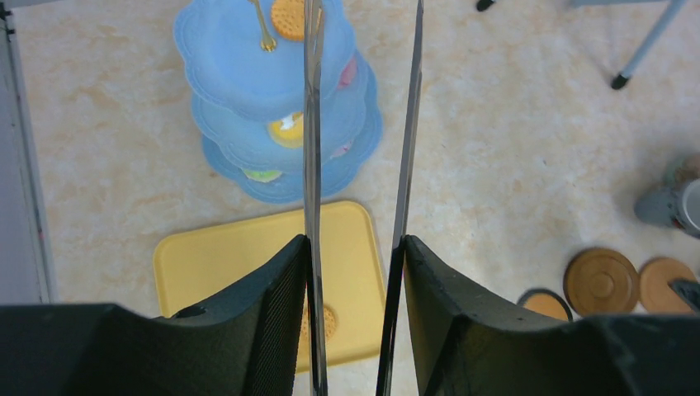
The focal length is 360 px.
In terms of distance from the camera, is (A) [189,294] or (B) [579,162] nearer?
(A) [189,294]

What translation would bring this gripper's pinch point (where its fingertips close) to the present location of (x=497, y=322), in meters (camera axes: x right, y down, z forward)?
(0.025, 0.003, -0.086)

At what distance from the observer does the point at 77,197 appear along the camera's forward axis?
1.653 ft

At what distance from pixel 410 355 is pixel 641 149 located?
1.550 ft

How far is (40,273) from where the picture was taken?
50.0cm

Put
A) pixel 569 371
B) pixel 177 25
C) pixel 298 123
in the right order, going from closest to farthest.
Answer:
pixel 569 371 → pixel 177 25 → pixel 298 123

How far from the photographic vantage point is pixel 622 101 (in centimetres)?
55.2

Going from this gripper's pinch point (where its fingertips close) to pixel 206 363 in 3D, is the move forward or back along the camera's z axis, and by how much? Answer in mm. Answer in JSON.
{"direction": "back", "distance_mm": 98}

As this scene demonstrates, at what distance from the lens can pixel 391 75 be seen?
1.772ft

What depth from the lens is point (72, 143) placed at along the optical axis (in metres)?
0.51

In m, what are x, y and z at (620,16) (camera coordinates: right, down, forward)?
(0.424, -0.290, 0.565)

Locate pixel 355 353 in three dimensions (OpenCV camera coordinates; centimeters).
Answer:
(-0.1, 21.8, 49.8)

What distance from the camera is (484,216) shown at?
526 millimetres

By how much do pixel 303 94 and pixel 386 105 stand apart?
25.3 centimetres

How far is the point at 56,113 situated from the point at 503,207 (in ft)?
2.20

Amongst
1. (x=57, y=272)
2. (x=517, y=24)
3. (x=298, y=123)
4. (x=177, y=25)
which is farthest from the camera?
(x=517, y=24)

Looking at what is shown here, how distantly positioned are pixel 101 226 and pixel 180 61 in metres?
0.27

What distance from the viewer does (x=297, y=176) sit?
510mm

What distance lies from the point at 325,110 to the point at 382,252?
0.22 m

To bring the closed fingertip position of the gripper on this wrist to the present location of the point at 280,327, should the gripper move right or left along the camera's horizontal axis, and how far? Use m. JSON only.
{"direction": "left", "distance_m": 0.019}

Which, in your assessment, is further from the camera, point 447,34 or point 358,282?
point 447,34

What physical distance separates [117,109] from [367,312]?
0.47 m

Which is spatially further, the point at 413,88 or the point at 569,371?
the point at 413,88

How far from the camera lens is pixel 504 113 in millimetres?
542

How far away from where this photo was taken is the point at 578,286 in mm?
514

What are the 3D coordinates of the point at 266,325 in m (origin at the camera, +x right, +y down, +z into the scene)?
(-0.019, 0.026, 0.074)

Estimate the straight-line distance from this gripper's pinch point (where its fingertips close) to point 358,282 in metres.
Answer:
0.37
